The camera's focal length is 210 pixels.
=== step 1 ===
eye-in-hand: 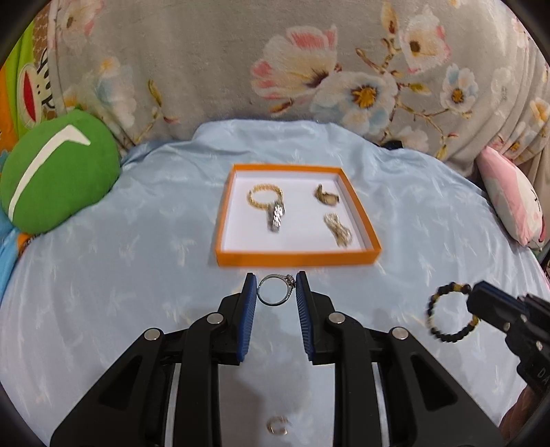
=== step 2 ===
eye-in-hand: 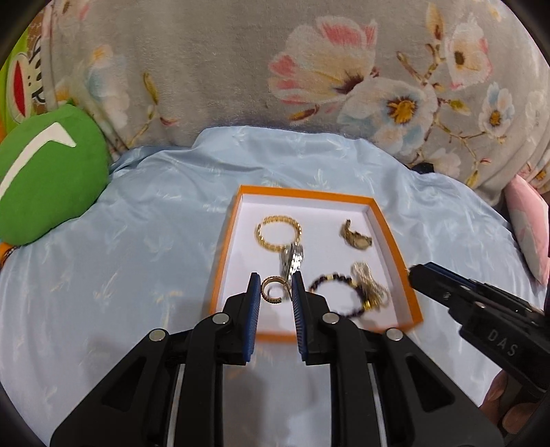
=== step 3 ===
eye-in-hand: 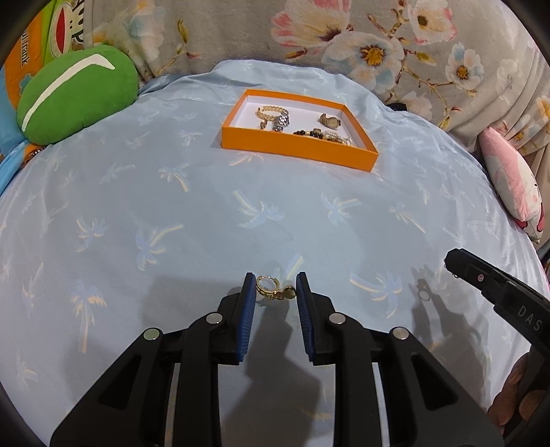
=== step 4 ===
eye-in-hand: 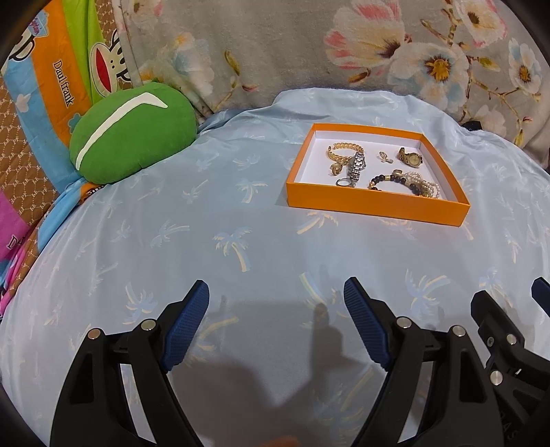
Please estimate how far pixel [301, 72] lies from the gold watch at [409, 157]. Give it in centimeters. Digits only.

30.6

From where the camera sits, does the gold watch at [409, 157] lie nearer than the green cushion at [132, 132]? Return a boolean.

true

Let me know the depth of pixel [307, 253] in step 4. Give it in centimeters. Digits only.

17.8

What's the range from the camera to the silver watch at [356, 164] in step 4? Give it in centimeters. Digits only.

24.8

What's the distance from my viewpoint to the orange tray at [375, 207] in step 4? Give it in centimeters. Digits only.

19.4

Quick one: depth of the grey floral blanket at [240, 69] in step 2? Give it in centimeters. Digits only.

27.7

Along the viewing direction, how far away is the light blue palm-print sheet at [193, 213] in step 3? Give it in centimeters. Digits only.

17.3

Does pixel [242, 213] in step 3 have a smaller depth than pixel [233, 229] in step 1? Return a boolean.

true

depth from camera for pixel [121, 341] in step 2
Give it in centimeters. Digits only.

14.1

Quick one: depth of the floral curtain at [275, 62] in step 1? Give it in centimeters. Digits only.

33.4

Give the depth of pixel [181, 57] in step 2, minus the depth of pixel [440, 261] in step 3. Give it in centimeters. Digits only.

6.6

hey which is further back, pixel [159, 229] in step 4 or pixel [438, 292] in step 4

pixel [159, 229] in step 4

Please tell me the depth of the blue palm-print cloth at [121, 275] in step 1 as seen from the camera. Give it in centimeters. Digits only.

21.9

